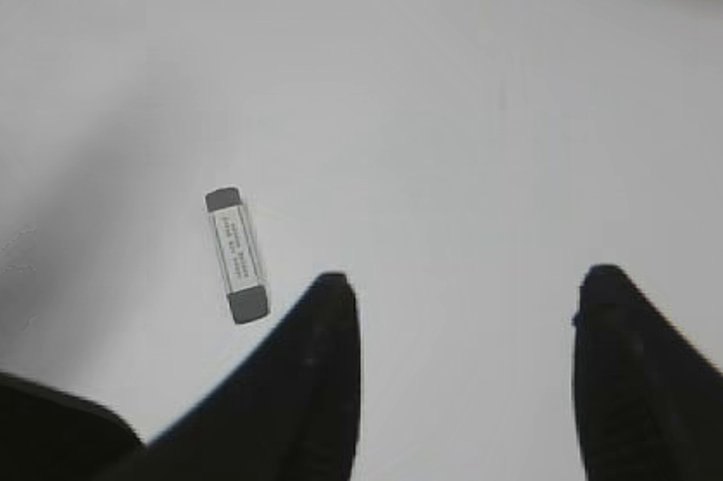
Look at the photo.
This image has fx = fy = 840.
Query: lateral offset of the eraser near (235, 257) from the gripper fingers?
Result: Best guess: 3.9 in to the left.
Query: Measured only along the gripper's pointing direction, how far away from the fingertips is the eraser near (235, 257)?
Result: Around 8.6 in forward.
